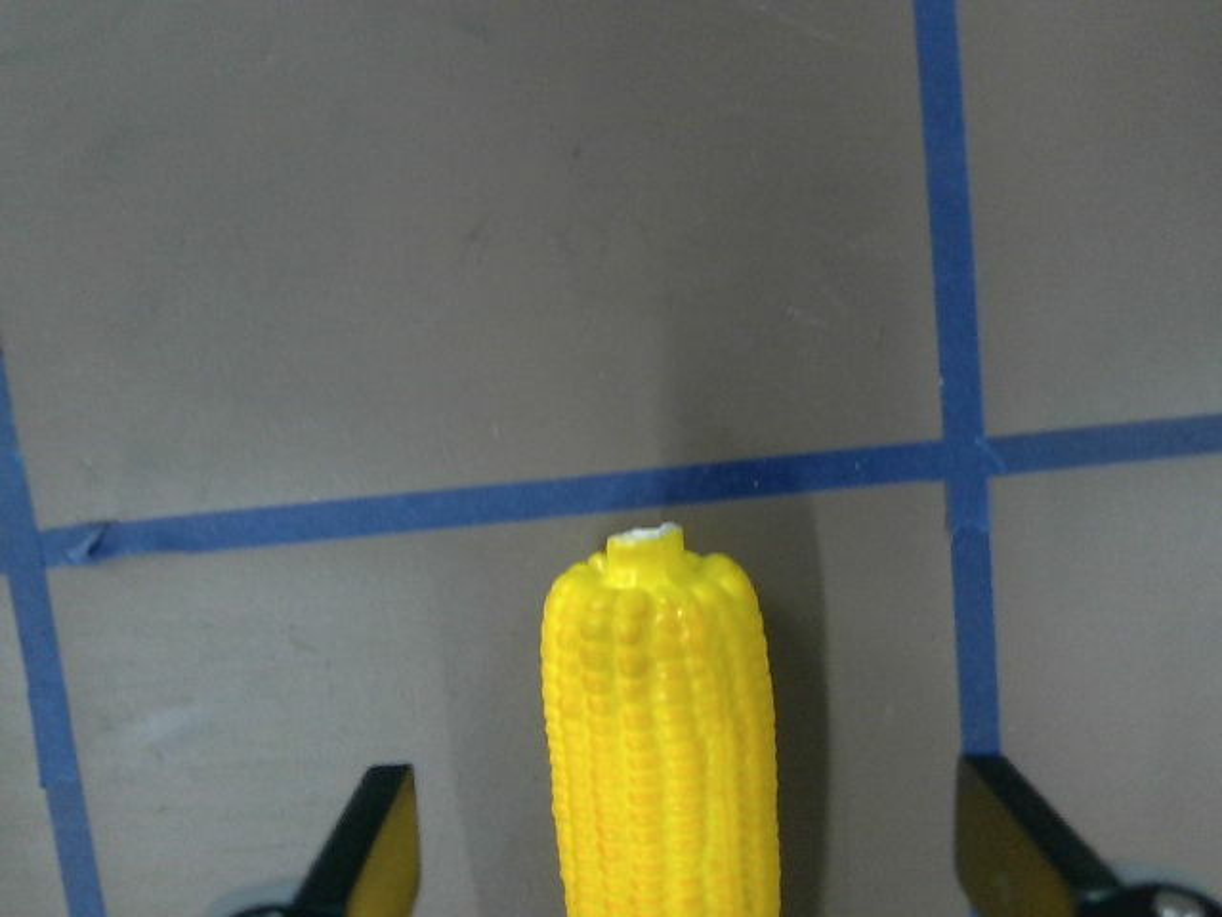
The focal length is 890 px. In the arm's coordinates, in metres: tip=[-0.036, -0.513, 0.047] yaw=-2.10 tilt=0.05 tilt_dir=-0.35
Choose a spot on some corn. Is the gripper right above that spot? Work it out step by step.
Corn: at (659, 717)
Spot straight below the gripper: (675, 742)
Offset right in the image: about -0.004 m
Offset up in the image: about 0.005 m
Image right, in the arm's axes = (cos(yaw), sin(yaw)) = (cos(-2.10), sin(-2.10)) = (-0.505, -0.863)
Image up, in the arm's axes = (-sin(yaw), cos(yaw)) = (0.863, -0.505)
Move = offset right * image right + offset up * image up = -0.004 * (-0.505, -0.863) + 0.005 * (0.863, -0.505) = (0.006, 0.001) m
New position = tip + move = (-0.036, -0.513) + (0.006, 0.001) = (-0.030, -0.512) m
Length of the move = sqrt(0.006^2 + 0.001^2) = 0.006 m
Lined up (within 0.02 m)? 0.006 < 0.02, so yes
